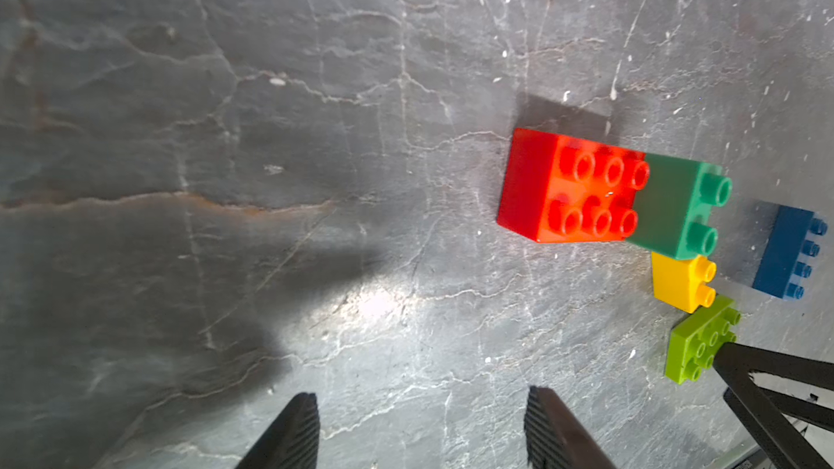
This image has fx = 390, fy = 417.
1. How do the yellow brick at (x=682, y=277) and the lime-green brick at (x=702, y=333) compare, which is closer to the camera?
The yellow brick
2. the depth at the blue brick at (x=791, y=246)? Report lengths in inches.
11.4 in
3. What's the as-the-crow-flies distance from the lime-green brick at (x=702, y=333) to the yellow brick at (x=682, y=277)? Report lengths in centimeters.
7.6 cm
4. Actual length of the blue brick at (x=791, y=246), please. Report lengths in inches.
2.5 in
